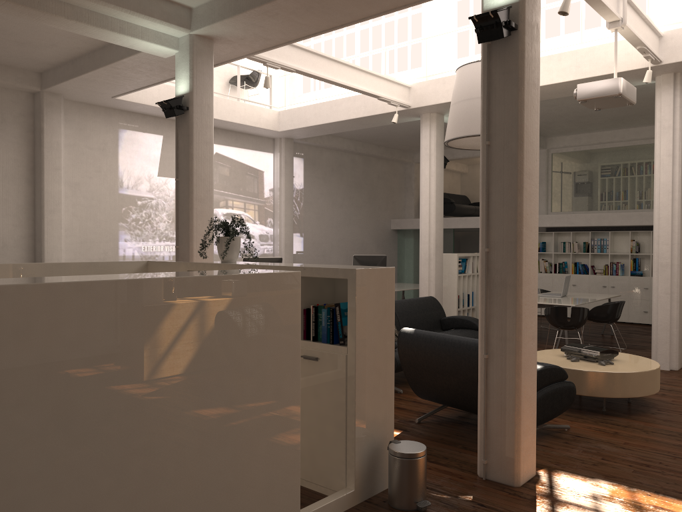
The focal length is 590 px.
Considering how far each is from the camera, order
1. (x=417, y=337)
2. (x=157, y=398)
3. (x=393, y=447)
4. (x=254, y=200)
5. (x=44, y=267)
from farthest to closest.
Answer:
(x=254, y=200) > (x=417, y=337) > (x=44, y=267) > (x=393, y=447) > (x=157, y=398)

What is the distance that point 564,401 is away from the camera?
21.4ft

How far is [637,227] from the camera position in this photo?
1620cm

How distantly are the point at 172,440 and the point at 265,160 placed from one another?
517 inches

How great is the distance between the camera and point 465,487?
203 inches

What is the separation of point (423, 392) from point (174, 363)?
13.4 ft

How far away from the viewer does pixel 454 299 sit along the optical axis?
537 inches

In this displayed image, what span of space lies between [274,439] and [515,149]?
10.2ft

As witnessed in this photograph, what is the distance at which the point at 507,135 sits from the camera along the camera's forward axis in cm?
514

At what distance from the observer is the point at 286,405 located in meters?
4.16

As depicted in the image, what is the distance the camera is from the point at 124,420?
10.6ft

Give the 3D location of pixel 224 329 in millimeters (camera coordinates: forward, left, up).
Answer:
(3737, 740, -466)

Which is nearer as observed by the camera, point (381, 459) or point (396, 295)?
point (381, 459)

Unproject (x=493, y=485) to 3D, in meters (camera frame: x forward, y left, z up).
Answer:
(5.19, -1.34, -2.01)

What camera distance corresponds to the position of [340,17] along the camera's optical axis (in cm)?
754

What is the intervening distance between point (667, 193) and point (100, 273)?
29.4 ft

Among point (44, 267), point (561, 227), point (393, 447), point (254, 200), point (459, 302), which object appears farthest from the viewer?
point (561, 227)

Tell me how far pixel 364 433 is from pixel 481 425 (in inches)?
46.4

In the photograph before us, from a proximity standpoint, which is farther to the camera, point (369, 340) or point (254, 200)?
point (254, 200)

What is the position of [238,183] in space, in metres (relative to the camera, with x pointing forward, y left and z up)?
(15.33, 2.65, 1.89)

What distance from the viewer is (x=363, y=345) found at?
15.8ft

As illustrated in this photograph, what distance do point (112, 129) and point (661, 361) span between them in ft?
38.0

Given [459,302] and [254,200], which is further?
[254,200]
